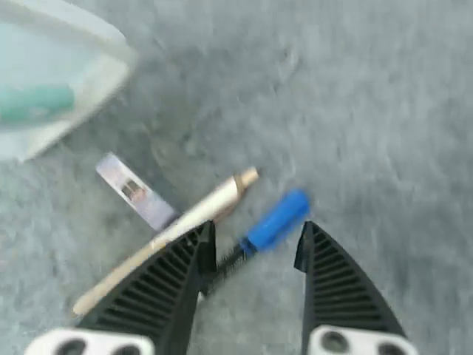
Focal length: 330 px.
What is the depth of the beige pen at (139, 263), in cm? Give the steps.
True span ≈ 14.2 cm
Opposite edges: (77, 313), (256, 171)
Span in the image = √((256 - 77)² + (313 - 171)²) = 228 px
Distance = focal length × true span / span in the image = 330 × 14.2 / 228 = 20.6 cm
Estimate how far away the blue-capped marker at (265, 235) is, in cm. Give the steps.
True span ≈ 8.3 cm
Opposite edges: (206, 295), (306, 195)
Span in the image = √((306 - 206)² + (295 - 195)²) = 141 px
Distance = focal length × true span / span in the image = 330 × 8.3 / 141 = 19.4 cm
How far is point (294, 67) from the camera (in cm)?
23.4
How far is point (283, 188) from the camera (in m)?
0.206
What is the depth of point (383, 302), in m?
0.091
